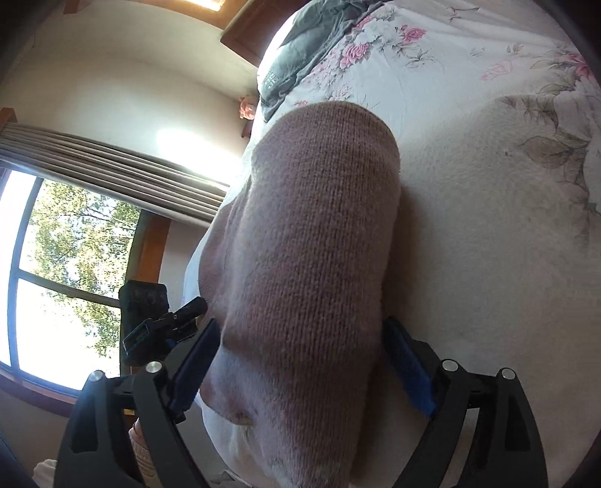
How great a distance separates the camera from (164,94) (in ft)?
4.21

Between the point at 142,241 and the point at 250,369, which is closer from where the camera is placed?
the point at 250,369

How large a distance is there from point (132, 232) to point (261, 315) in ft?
4.97

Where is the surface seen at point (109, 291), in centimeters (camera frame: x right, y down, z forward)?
(-117.3, 22.0, 104.0)

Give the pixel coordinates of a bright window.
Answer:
[63, 270]

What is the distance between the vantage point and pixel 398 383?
106mm

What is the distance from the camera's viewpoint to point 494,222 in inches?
3.85

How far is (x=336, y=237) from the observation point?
99 mm

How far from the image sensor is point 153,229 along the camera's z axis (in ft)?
4.00

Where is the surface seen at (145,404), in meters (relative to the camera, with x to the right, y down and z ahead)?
(-0.048, 0.046, 0.048)

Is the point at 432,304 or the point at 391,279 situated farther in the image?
the point at 391,279

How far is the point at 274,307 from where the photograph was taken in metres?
0.10

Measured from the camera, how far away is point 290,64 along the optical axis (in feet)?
2.58

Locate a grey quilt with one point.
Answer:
(301, 48)

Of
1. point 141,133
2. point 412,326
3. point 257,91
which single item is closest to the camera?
point 412,326

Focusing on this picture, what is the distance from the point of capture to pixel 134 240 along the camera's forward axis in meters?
1.17

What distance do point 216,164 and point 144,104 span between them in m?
0.84

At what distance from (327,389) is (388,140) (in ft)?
0.46

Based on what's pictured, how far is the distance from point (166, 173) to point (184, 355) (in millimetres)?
1427
